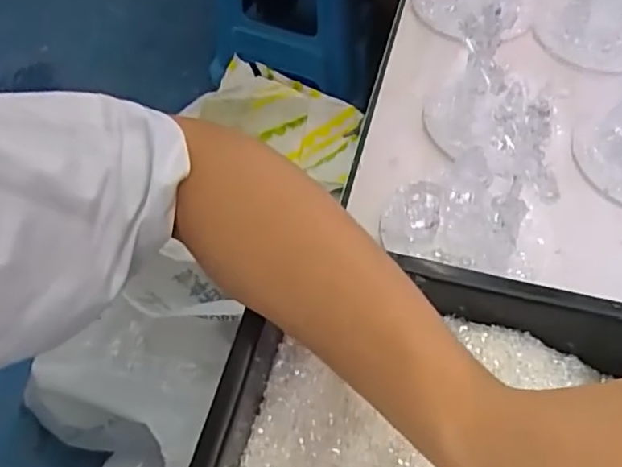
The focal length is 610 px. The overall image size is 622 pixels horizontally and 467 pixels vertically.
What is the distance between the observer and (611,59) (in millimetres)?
586

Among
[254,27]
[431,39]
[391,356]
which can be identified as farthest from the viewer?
[254,27]

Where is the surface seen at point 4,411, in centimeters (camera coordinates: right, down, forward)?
(-55.6, 32.6, 116.0)

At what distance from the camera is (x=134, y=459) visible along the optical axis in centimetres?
97.1

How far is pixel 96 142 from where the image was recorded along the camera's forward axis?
307mm

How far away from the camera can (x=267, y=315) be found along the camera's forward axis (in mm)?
321

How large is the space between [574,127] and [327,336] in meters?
0.401

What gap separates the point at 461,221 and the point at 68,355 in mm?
719

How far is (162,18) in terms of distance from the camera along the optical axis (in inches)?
66.12

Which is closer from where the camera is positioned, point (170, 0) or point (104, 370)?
point (104, 370)

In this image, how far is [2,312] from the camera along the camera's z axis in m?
0.329

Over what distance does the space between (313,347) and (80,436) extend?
80.0 cm

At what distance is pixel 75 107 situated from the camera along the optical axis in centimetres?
30.2

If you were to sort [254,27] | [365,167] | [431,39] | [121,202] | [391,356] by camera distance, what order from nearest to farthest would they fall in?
1. [391,356]
2. [121,202]
3. [365,167]
4. [431,39]
5. [254,27]

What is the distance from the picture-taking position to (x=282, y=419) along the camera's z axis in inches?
14.40

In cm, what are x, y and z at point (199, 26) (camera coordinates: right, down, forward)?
(-28.9, -54.1, 163.1)

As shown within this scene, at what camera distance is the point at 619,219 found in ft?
1.611

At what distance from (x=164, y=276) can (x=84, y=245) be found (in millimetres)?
575

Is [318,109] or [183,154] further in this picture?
[318,109]

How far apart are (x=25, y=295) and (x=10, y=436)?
959 millimetres

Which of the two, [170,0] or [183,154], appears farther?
[170,0]

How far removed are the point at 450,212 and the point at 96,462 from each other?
916 mm

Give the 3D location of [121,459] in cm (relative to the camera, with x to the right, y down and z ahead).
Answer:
(-29.5, 35.5, 98.0)
